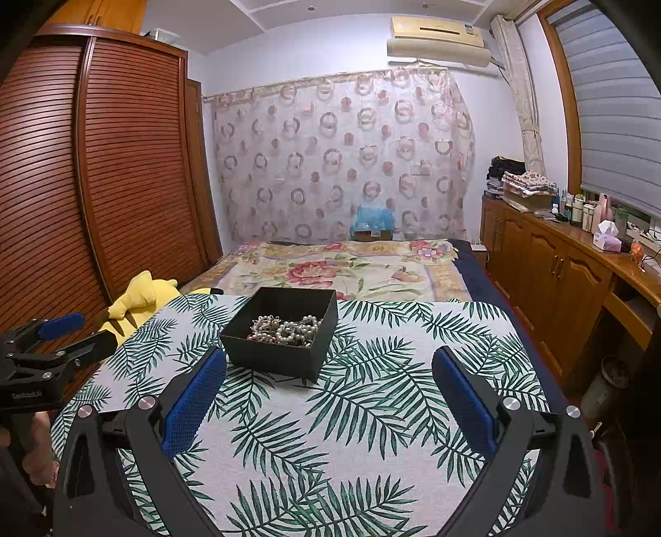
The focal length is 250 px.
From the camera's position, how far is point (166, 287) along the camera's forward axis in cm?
75.7

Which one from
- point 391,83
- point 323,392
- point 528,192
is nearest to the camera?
point 323,392

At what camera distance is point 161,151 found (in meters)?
0.983

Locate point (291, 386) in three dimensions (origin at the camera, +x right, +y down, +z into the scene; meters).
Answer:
(-0.046, 0.132, 0.291)

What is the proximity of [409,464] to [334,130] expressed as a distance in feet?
7.200

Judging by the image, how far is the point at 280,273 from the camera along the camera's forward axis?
130.0 centimetres

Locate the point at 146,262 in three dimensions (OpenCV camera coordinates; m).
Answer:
(-0.858, -0.075, 0.972)

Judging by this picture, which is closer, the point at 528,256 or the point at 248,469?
the point at 248,469

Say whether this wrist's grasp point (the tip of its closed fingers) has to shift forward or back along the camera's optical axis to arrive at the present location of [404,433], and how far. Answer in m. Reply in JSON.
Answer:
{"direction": "forward", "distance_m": 0.087}

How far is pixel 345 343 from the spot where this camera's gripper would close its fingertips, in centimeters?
23.2

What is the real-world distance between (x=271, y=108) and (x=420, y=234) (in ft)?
5.678

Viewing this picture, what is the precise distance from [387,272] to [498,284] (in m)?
1.166

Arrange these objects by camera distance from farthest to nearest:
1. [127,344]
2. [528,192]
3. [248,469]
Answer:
[528,192] > [127,344] > [248,469]

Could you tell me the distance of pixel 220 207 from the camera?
7.531ft

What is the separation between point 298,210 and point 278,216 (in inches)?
7.87

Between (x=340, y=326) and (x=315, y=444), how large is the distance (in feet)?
0.641

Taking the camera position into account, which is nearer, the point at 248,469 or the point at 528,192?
the point at 248,469

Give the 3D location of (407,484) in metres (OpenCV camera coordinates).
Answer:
(0.071, 0.184, 0.165)

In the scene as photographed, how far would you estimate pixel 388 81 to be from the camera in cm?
159.7

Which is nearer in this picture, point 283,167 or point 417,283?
point 417,283

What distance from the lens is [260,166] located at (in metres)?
2.075

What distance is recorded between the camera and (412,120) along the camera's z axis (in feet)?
5.619

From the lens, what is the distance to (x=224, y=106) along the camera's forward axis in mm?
1855

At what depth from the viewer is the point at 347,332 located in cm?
37.4

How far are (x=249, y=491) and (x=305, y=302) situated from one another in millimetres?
278

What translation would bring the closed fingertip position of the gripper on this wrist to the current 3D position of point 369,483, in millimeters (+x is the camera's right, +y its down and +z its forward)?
(35, 148, 43)

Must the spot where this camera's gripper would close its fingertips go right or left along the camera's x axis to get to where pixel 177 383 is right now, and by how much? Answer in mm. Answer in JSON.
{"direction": "left", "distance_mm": 56}
